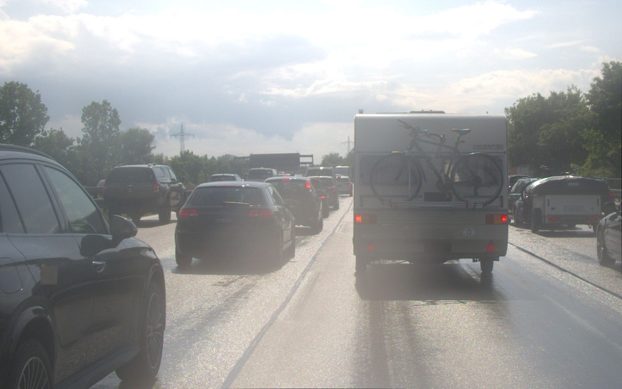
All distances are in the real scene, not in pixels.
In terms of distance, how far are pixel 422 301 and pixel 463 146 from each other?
2804mm

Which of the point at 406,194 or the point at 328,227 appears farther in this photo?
the point at 328,227

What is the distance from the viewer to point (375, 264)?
15267mm

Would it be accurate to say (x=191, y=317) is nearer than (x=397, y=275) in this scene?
Yes

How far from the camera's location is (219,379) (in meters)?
8.35

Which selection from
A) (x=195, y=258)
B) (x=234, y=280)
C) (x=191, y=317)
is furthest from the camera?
(x=195, y=258)

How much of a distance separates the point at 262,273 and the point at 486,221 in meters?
3.90

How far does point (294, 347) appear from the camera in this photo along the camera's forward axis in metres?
9.83

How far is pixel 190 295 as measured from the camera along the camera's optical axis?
45.4 feet

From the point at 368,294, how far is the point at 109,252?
7.83 metres

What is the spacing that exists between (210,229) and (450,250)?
4.15m

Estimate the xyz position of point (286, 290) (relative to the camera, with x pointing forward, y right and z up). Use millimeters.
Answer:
(14606, -292, -1312)

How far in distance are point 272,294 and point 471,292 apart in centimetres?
281

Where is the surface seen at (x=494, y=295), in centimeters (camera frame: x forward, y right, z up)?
(1482, 248, -139)

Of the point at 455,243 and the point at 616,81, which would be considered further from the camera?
the point at 616,81

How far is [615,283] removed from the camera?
51.0 feet

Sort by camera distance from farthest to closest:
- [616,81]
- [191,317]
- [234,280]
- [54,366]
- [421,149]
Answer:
[616,81]
[234,280]
[421,149]
[191,317]
[54,366]

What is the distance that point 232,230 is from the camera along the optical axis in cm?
1742

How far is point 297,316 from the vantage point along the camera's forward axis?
1193cm

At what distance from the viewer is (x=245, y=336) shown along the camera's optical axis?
410 inches

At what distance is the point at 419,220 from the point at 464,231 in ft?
2.08

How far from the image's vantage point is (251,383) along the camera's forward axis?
8.08 metres

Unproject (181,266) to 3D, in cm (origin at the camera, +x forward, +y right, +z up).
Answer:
(1807, -208, -123)
